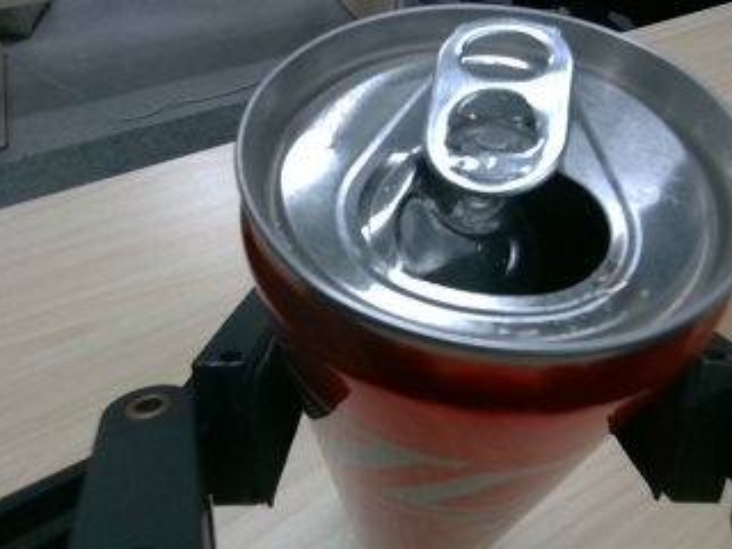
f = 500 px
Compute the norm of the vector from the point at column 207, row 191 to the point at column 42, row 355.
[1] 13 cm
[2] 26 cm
[1]
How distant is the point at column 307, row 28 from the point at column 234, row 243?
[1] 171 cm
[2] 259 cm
[1]
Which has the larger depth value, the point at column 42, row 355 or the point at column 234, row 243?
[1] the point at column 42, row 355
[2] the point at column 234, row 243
[2]
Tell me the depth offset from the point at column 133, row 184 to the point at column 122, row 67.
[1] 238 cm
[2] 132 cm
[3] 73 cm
[2]
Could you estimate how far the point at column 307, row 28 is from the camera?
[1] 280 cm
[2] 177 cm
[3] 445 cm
[2]
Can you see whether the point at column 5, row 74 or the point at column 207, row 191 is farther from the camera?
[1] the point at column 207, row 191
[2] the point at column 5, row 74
[2]
